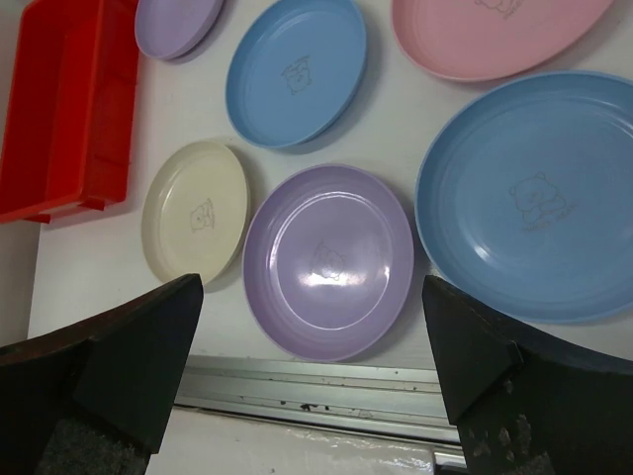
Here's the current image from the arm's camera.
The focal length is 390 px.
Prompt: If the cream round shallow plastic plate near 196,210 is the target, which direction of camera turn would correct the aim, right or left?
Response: Left

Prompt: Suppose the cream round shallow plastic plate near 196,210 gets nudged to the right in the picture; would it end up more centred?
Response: Yes

